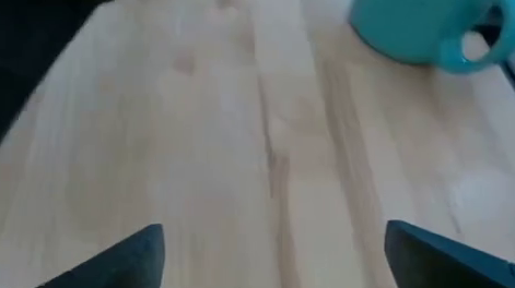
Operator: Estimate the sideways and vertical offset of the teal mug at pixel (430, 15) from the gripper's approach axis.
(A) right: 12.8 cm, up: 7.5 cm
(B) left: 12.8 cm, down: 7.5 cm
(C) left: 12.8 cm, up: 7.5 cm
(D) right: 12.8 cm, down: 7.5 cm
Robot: (A)
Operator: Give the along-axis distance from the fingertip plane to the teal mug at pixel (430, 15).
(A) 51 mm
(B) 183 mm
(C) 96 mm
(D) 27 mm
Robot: (B)
